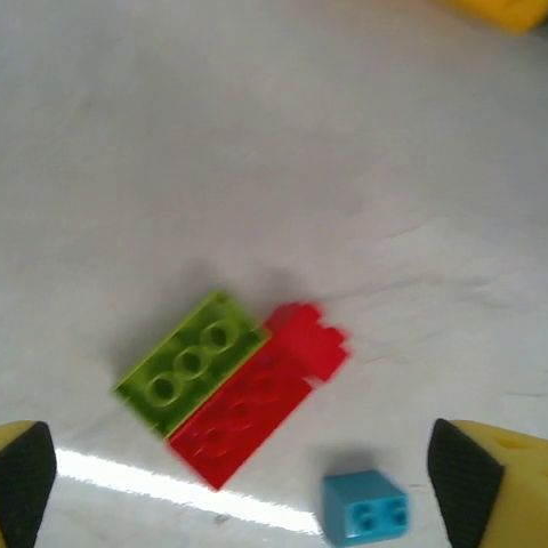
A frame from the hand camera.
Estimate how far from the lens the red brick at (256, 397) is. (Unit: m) 0.197
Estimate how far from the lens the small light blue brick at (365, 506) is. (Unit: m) 0.204
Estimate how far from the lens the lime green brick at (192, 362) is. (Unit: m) 0.193
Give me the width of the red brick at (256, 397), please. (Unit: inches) 1.3
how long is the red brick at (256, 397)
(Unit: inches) 2.4
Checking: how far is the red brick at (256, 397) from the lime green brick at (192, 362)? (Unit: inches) 1.3
